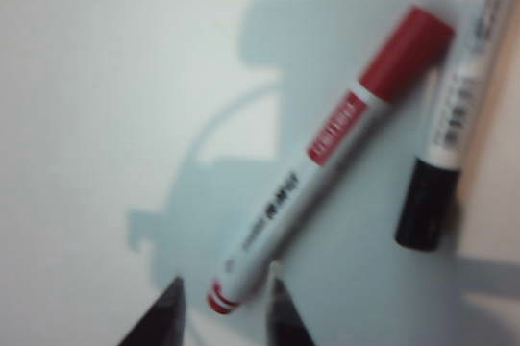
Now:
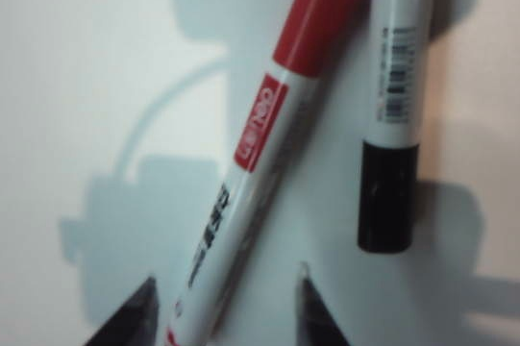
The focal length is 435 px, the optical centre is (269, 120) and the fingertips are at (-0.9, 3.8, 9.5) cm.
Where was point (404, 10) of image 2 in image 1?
[474, 66]
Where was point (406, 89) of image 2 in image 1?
[462, 125]
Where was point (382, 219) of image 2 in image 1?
[419, 222]
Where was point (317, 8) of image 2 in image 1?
[404, 51]
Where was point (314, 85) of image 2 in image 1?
[387, 108]
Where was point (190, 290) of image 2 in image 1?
[244, 252]
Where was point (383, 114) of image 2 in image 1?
[439, 140]
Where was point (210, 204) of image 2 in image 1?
[272, 187]
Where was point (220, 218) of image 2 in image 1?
[285, 198]
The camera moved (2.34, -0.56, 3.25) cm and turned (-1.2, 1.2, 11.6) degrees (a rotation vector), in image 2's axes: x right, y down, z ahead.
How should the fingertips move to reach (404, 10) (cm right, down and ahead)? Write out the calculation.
In image 1: (474, 66)
Lens distortion: small
With the camera's turn undone = (474, 66) rotated by (1.2, -1.2, -11.6) degrees = (448, 18)
Shift in x = 448 - 404 = 44 px
Pixels from centre = 448 - 269 = 179 px
Depth = (focal length * move right - pixels from centre * move ahead) / shift = (435 * 2.34 - 179 * 3.25) / 44 = (1017.9 - 581.75) / 44 = 436.15 / 44 = 9.9 cm
Right of the camera = (x - centre x) * depth / focal length = (404 - 269) * 9.9 / 435 = 3.1 cm
Down from the camera = (y - centre y) * depth / focal length = (10 - 120) * 9.9 / 435 = -2.5 cm
From the fingertips = (right, down, depth) - fingertips = (3.1, -2.5, 9.9) - (-0.9, 3.8, 9.5) = (4.0, -6.3, 0.4) cm
If I closed now, would that point be between the fingertips? no
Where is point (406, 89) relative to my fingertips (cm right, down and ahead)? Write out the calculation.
In image 1: (462, 125)
Lens distortion: small
With the camera's turn undone = (462, 125) rotated by (1.2, -1.2, -11.6) degrees = (448, 78)
Shift in x = 448 - 406 = 42 px
Pixels from centre = 448 - 269 = 179 px
Depth = (focal length * move right - pixels from centre * move ahead) / shift = (435 * 2.34 - 179 * 3.25) / 42 = (1017.9 - 581.75) / 42 = 436.15 / 42 = 10.4 cm
Right of the camera = (x - centre x) * depth / focal length = (406 - 269) * 10.4 / 435 = 3.3 cm
Down from the camera = (y - centre y) * depth / focal length = (89 - 120) * 10.4 / 435 = -0.7 cm
From the fingertips = (right, down, depth) - fingertips = (3.3, -0.7, 10.4) - (-0.9, 3.8, 9.5) = (4.2, -4.5, 0.9) cm
If I closed now, would that point be between the fingertips? no
